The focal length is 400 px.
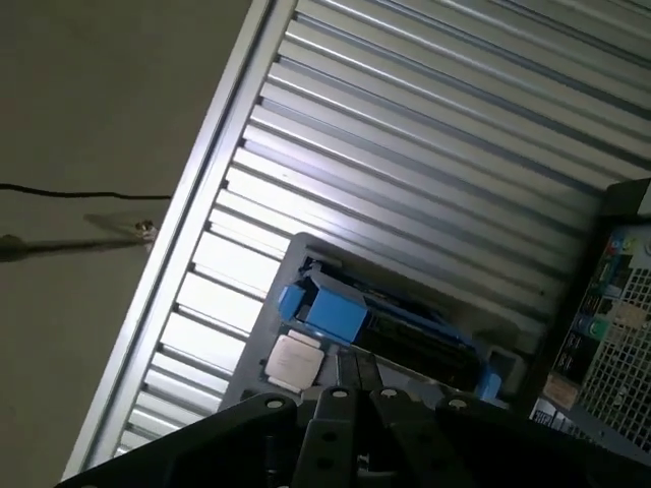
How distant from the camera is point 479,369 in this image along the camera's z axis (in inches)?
7.94

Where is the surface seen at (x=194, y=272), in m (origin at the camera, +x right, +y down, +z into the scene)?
(-0.116, 0.021, 0.356)

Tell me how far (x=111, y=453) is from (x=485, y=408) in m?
0.37

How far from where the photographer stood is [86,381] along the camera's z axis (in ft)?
3.75

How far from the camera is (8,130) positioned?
1.14m

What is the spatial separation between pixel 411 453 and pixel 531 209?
12.46 inches

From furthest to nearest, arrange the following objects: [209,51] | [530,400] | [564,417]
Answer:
[209,51]
[530,400]
[564,417]

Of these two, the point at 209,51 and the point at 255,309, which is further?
the point at 209,51

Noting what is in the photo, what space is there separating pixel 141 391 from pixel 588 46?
0.50 meters

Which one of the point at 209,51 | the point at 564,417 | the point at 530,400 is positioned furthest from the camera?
the point at 209,51

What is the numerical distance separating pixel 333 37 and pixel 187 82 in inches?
35.66

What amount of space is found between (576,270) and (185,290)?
0.34 meters

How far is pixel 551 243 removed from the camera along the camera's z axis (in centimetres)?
34.9

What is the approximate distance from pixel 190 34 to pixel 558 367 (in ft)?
3.91

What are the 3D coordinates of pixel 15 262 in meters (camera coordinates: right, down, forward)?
(-0.888, 0.039, 1.137)

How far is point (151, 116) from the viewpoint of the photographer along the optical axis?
44.04 inches

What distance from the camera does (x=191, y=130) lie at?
3.659 feet

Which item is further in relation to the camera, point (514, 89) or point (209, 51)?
point (209, 51)

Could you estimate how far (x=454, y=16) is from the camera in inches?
13.57

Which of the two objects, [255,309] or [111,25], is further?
[111,25]

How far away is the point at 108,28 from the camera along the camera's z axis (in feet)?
3.68

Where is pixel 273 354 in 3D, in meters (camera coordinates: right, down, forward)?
(-0.044, 0.087, 0.334)

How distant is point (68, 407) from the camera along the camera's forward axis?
3.755 ft
